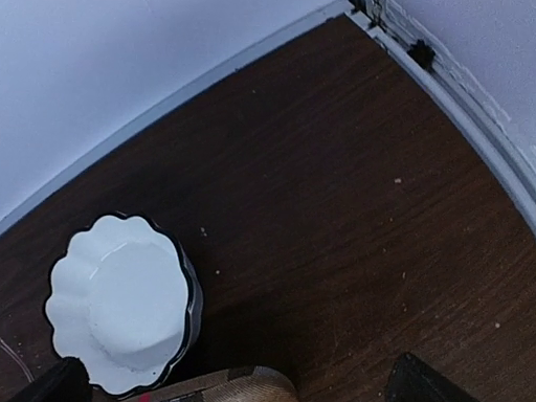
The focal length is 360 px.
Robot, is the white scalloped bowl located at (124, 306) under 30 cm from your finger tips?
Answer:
Yes.
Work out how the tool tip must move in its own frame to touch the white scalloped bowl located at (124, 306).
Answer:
9.2 cm left, 11.1 cm down, 15.2 cm forward.
